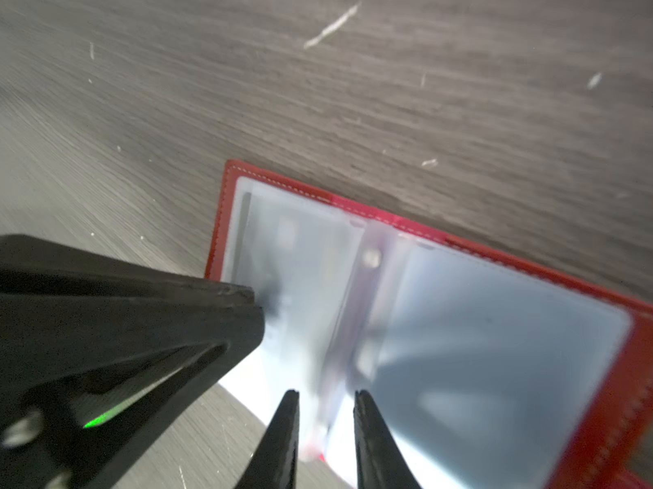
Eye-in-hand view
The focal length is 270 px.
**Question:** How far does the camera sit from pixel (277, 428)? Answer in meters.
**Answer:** about 0.08 m

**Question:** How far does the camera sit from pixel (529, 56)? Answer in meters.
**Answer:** about 0.07 m

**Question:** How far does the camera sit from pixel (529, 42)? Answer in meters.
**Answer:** about 0.07 m

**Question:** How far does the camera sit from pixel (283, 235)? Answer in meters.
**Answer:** about 0.12 m

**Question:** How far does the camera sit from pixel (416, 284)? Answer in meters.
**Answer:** about 0.09 m

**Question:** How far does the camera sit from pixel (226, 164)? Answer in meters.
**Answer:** about 0.13 m

